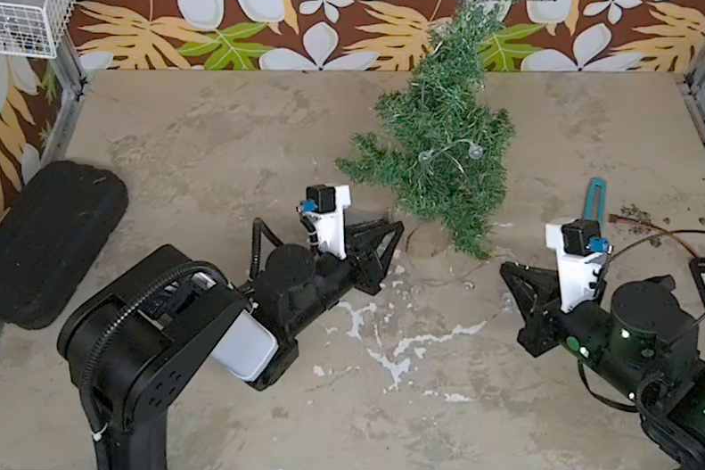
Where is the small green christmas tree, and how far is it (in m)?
(439, 155), 0.784 m
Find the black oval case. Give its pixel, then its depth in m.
(33, 261), 0.911 m
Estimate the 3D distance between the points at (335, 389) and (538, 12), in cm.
72.8
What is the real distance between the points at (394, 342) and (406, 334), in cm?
2.1
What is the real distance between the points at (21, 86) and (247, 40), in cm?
39.1
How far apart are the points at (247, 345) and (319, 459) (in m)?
0.277
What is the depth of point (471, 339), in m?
0.921
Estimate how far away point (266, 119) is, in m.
1.175
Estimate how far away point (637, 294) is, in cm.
59.3
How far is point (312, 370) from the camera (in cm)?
88.9
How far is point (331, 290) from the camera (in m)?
0.799
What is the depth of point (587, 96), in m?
1.211
